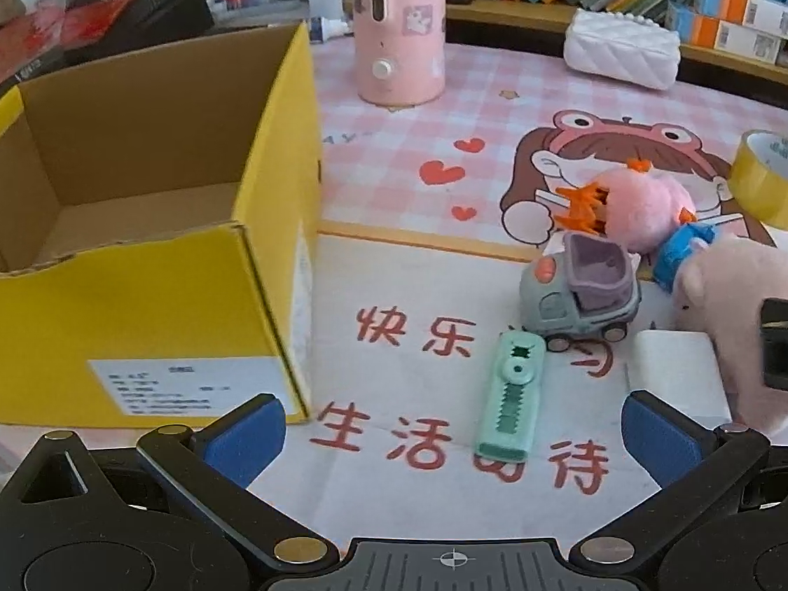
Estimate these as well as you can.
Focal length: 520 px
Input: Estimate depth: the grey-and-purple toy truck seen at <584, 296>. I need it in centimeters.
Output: Approximately 23.7 centimeters.
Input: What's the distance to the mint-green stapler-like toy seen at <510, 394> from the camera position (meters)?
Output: 0.224 meters, roughly.
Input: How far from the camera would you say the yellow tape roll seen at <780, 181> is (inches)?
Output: About 12.8 inches from the camera.
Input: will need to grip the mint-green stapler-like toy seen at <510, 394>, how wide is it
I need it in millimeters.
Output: About 24 millimeters.
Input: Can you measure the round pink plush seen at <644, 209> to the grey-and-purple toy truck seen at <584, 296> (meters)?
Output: ~0.080 meters
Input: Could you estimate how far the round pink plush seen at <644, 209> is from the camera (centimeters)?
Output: 28.2 centimeters.
